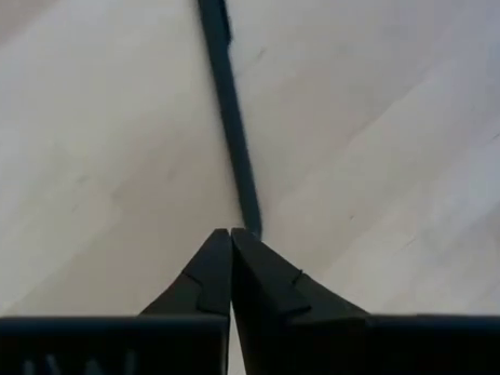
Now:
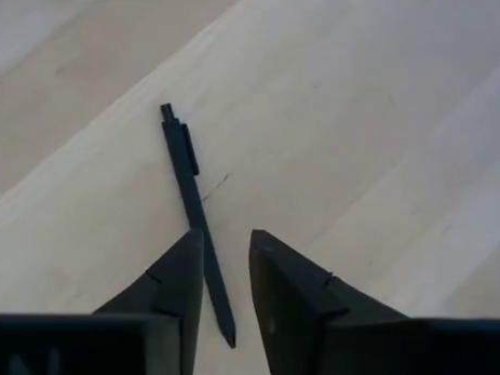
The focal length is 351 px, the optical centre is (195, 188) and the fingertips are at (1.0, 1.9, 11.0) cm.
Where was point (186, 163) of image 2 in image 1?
[221, 29]
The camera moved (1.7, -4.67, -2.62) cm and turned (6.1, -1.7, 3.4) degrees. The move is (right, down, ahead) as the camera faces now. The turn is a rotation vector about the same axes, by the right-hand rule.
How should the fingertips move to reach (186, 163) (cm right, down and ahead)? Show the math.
In image 1: (221, 29)
Lens distortion: small
Corrected for the turn = (221, 29) rotated by (-6.1, 1.7, -3.4) degrees = (222, 70)
Parallax in y = 70 − 163 = -93 px
Pixels from centre = 70 − 188 = -118 px
Depth = (focal length × move down − pixels from centre × move ahead) ÷ parallax = (351 × (-4.67) − (-118) × (-2.62)) ÷ (-93) = (-1639.17 − 309.16) ÷ (-93) = -1948.33 ÷ (-93) = 20.9 cm
Right of the camera = (x − centre x) × depth ÷ focal length = (186 − 195) × 20.9 ÷ 351 = -0.5 cm
Down from the camera = (y − centre y) × depth ÷ focal length = (163 − 188) × 20.9 ÷ 351 = -1.5 cm
From the fingertips = (right, down, depth) − fingertips = (-0.5, -1.5, 20.9) − (1.0, 1.9, 11.0) = (-1.5, -3.4, 9.9) cm
Would closing now pinch that exact spot? no
